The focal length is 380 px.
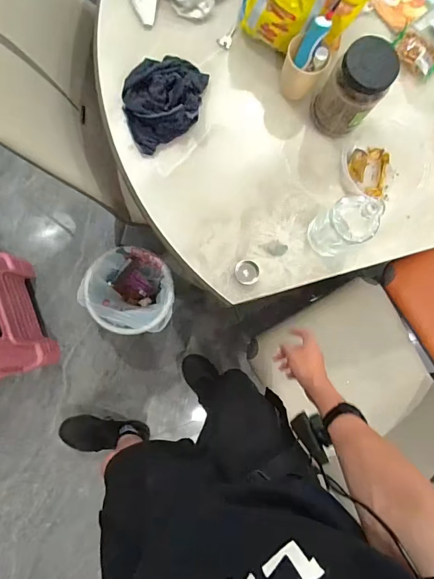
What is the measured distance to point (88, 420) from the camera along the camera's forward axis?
1.27 m

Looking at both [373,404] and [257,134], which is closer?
[257,134]

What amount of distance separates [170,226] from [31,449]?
1109mm

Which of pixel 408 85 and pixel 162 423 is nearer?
pixel 408 85

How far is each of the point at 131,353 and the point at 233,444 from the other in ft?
3.11

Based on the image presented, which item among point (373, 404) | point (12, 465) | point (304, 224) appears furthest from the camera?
point (12, 465)

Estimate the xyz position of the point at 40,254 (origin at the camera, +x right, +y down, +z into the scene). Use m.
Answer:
(-0.665, -0.132, 1.449)

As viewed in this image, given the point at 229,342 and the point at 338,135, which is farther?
the point at 229,342

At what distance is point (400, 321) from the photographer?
1.07 meters

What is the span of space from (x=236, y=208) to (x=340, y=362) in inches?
23.50

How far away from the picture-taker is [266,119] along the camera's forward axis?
2.495 ft

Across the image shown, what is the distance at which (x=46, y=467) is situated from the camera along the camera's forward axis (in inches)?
53.96

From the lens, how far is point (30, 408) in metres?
1.38

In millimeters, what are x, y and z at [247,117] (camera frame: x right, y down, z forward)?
(61, -342, 761)

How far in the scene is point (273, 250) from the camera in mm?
740

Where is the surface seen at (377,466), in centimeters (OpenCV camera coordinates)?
(16.7, 18.4, 40.0)

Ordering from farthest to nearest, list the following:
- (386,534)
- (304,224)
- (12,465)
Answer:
1. (12,465)
2. (304,224)
3. (386,534)

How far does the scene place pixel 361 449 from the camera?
17.02 inches

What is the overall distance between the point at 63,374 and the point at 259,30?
123.3 centimetres

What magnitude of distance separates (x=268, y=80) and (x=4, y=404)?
52.29 inches

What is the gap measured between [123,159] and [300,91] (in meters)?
0.36

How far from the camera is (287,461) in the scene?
1.608 ft

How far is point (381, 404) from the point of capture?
107.5 centimetres
